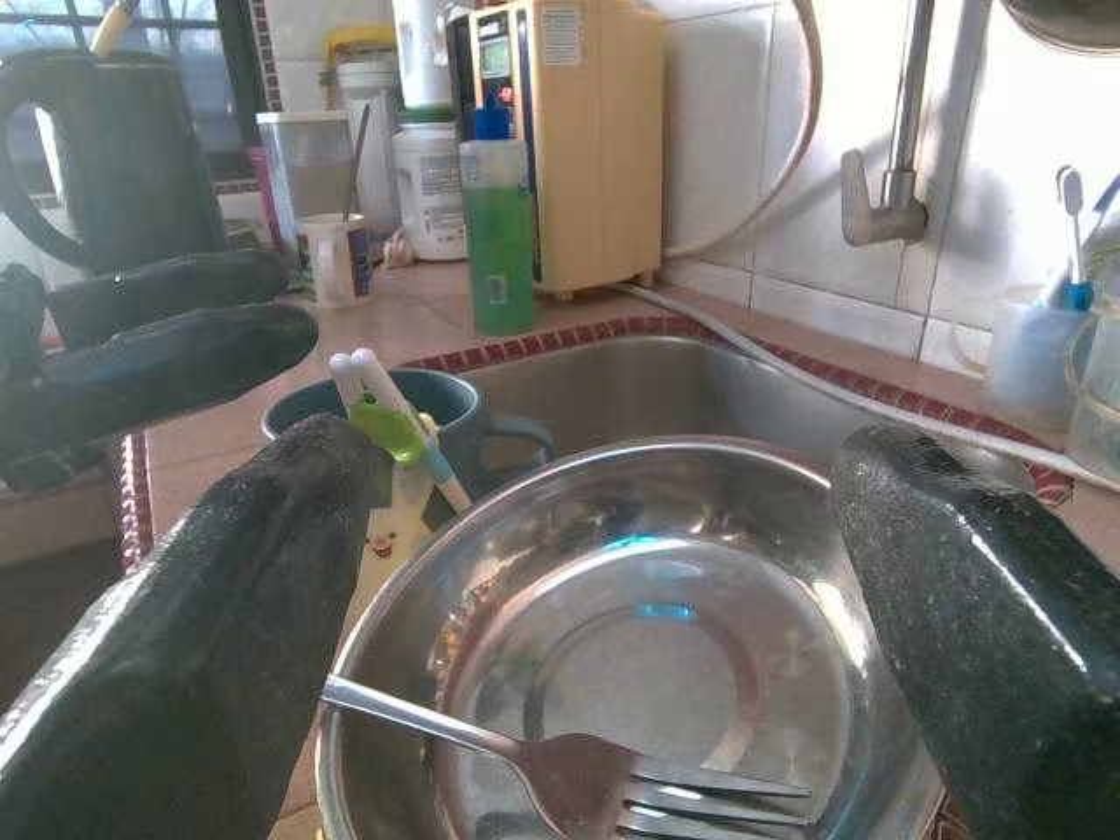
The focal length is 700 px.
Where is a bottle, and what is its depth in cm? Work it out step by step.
Location: (496, 158)
Opposite edges: (489, 102), (508, 332)
Size in pixels = sqrt((508 - 489)**2 + (332 - 102)**2) = 231 px
Real size ~ 20.4 cm
Distance from the camera = focal length * real size / size in pixels = 700 * 20.4 / 231 = 61.8 cm
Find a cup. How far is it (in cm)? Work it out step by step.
Location: (333, 244)
Opposite edges: (301, 263), (369, 256)
Size in pixels = sqrt((369 - 301)**2 + (263 - 256)**2) = 68 px
Real size ~ 7.3 cm
Distance from the camera = focal length * real size / size in pixels = 700 * 7.3 / 68 = 75.1 cm
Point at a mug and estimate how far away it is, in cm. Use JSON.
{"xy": [448, 398], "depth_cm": 30.8}
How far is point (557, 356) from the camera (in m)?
0.666
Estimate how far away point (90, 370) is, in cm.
18.3
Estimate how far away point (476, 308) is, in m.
0.671
